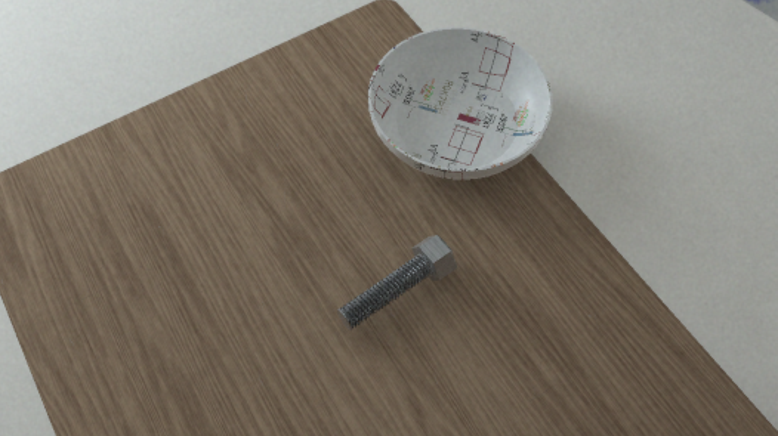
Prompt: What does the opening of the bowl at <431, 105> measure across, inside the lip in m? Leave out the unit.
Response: 0.09

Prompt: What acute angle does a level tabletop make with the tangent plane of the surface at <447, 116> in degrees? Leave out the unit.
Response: 0

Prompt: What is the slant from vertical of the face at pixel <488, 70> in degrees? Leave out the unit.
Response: 54

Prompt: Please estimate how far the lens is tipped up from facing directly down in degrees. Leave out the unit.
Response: 30

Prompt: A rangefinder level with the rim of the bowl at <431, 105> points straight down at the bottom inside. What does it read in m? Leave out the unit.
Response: 0.02

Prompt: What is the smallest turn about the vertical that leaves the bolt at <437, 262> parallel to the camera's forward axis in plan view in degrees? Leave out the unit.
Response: 53

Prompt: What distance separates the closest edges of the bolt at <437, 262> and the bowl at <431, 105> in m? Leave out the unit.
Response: 0.03

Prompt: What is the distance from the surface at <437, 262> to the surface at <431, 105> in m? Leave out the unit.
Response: 0.10

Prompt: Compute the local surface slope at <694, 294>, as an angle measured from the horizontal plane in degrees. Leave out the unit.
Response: 0

